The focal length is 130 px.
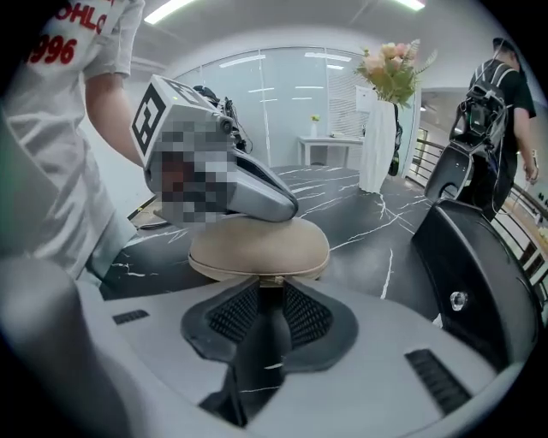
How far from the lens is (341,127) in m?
1.913

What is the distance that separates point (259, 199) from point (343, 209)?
188mm

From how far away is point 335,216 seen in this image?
217 mm

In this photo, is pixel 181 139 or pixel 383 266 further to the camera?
pixel 383 266

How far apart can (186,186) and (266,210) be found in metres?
0.083

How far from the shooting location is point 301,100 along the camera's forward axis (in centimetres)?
175.3

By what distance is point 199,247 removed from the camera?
121 millimetres

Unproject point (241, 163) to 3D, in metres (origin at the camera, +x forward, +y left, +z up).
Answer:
(0.148, 0.039, 0.062)

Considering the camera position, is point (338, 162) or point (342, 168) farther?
point (338, 162)

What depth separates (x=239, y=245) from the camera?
0.415ft

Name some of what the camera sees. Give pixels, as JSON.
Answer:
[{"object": "beige glasses case", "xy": [257, 247]}]

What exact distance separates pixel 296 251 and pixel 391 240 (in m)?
0.164

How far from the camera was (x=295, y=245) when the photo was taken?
0.127 m

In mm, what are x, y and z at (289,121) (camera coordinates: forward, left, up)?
(1989, -280, 1672)

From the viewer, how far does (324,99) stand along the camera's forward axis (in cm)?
168.2

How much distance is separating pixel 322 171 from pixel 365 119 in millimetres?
2530

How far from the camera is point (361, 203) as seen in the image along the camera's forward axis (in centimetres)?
24.5
